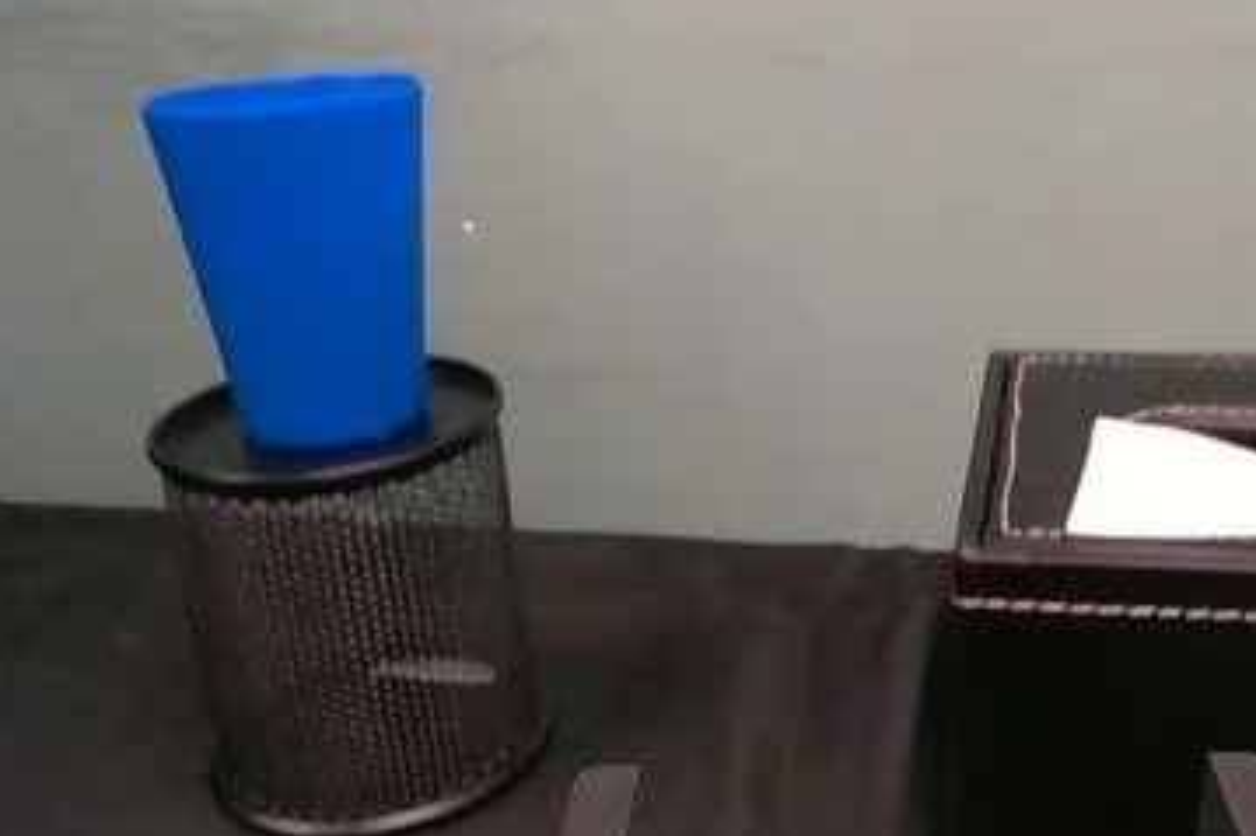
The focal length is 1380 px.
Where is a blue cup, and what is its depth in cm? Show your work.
Location: (292, 176)
Edges: (189, 264), (420, 260)
Size in the image = sqrt((420 - 189)^2 + (264 - 260)^2) = 231 px
Physical size ≈ 4.9 cm
Depth = focal length * physical size / size in the image = 1380 * 4.9 / 231 = 29.3 cm
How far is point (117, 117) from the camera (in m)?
0.80
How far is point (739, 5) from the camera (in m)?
0.72
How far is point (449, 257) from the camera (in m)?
0.80
